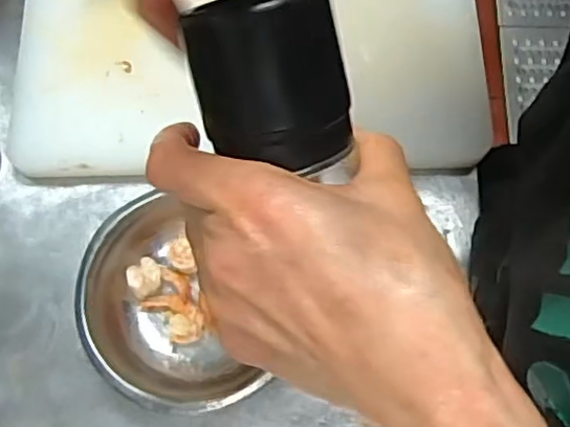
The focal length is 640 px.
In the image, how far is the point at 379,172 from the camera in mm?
221

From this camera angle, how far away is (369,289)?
18.4 cm

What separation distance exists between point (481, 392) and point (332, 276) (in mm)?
52

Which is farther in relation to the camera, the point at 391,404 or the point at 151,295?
the point at 151,295

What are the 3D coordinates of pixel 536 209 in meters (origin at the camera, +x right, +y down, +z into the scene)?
(0.114, -0.002, 0.290)

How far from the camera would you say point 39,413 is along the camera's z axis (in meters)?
0.418

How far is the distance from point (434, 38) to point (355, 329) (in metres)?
0.344

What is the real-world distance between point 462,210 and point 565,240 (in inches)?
7.78

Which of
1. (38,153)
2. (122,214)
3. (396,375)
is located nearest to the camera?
(396,375)

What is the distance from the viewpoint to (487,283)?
1.279 feet

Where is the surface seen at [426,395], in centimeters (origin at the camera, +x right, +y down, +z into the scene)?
(4.0, 5.1, 18.0)

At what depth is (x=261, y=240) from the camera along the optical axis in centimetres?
19.1

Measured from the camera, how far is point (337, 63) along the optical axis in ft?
0.707

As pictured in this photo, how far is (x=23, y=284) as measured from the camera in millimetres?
442

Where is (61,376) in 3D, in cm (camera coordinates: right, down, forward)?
(-15.0, 10.9, 42.3)

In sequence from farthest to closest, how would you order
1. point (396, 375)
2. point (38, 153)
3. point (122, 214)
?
point (38, 153) → point (122, 214) → point (396, 375)

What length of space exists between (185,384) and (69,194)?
0.164 metres

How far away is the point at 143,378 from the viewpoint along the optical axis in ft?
1.287

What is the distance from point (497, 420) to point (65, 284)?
33.3 centimetres

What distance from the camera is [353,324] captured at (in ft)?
0.605

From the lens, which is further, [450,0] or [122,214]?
[450,0]

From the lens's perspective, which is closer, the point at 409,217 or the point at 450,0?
the point at 409,217
